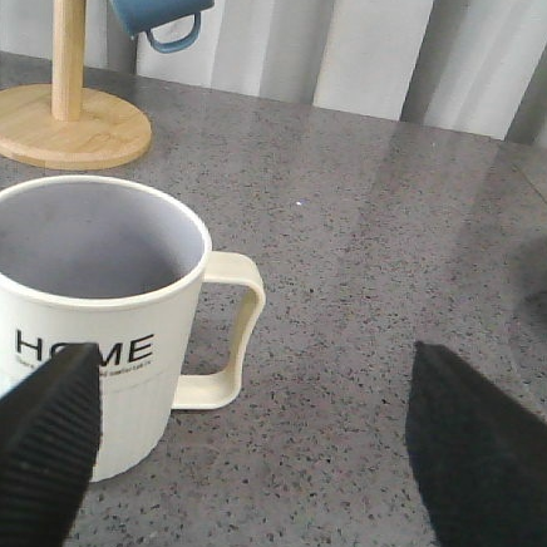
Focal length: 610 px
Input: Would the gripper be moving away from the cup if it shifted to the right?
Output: Yes
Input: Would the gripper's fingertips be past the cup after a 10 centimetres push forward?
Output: No
